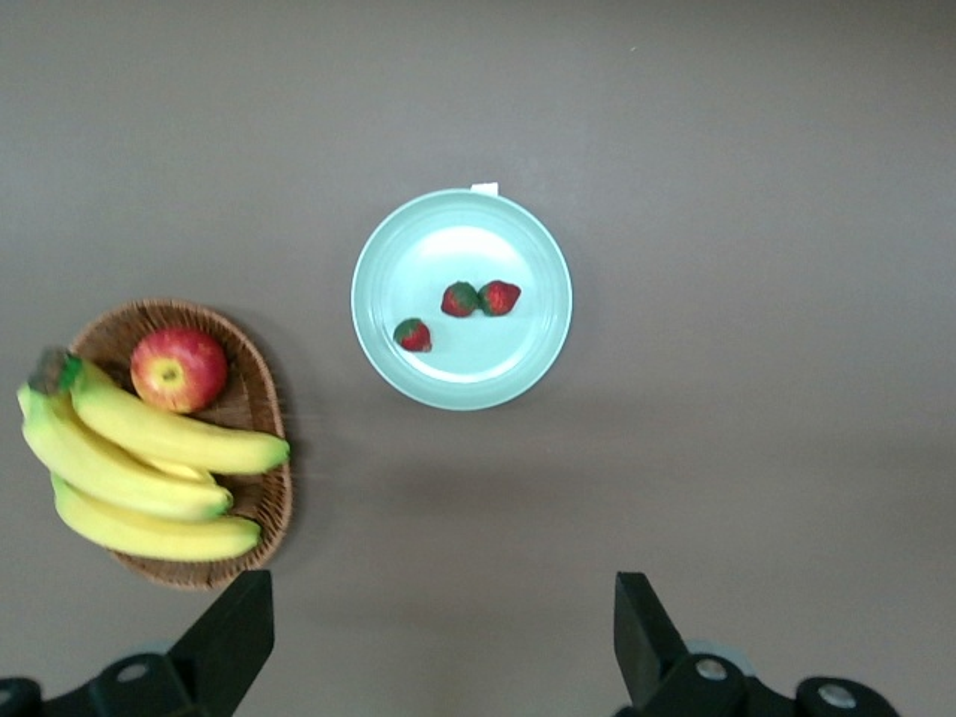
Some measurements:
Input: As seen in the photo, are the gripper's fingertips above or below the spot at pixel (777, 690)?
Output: above
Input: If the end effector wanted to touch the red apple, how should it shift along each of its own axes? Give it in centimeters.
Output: 24.8 centimetres to the left, 3.0 centimetres up, 32.4 centimetres forward
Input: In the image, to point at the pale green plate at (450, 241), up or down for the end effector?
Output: up
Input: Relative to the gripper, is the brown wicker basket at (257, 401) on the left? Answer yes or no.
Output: yes
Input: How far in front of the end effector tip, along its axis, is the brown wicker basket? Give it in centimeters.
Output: 37.7 centimetres
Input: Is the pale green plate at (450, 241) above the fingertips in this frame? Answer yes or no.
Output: yes
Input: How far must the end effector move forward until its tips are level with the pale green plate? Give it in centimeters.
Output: 37.9 centimetres
